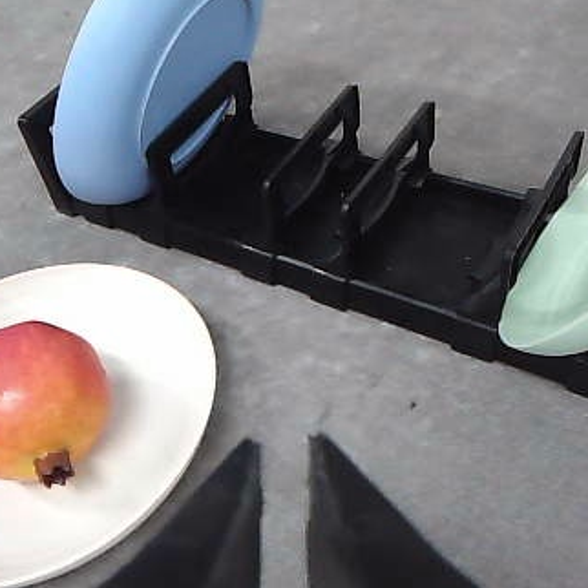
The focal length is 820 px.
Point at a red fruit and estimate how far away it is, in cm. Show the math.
Pixel: (24, 393)
Edge pixels: (13, 479), (38, 322)
Size in the image = sqrt((38 - 13)^2 + (479 - 322)^2) = 159 px
True size ≈ 7.6 cm
Depth = focal length * true size / size in the image = 820 * 7.6 / 159 = 39.2 cm
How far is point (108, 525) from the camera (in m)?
0.398
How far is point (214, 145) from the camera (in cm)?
57.0
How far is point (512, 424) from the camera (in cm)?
41.6
